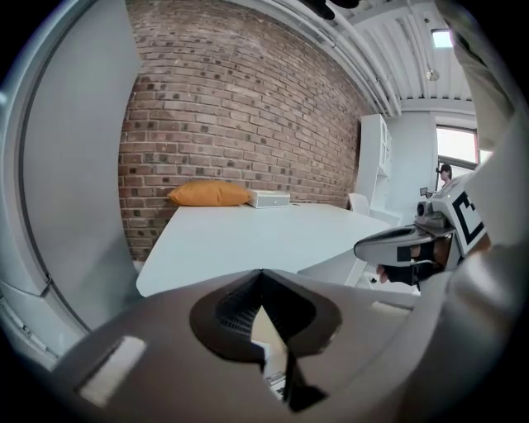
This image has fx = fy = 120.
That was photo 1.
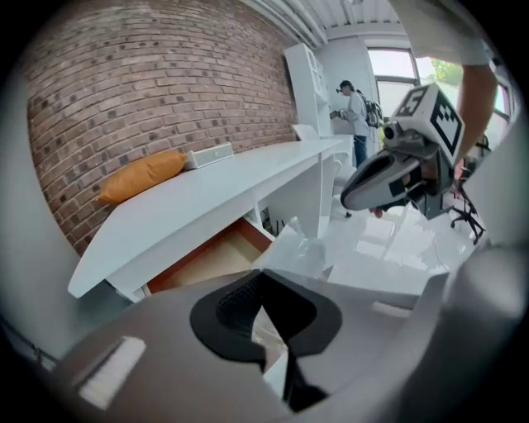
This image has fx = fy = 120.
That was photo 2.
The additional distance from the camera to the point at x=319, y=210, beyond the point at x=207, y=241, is 17.9 inches.
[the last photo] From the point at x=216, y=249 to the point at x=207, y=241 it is 1.5 inches.
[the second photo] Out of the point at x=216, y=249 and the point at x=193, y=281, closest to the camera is the point at x=193, y=281.
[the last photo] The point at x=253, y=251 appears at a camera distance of 14.7 inches.
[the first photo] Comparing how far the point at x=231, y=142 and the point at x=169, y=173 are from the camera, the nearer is the point at x=169, y=173.
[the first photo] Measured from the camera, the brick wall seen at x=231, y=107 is 23.5 inches away.
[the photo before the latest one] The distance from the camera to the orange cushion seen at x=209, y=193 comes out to 21.0 inches.
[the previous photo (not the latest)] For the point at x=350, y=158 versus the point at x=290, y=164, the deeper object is the point at x=350, y=158.
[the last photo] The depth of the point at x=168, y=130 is 19.4 inches.
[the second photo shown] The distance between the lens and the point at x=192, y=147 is 24.5 inches.
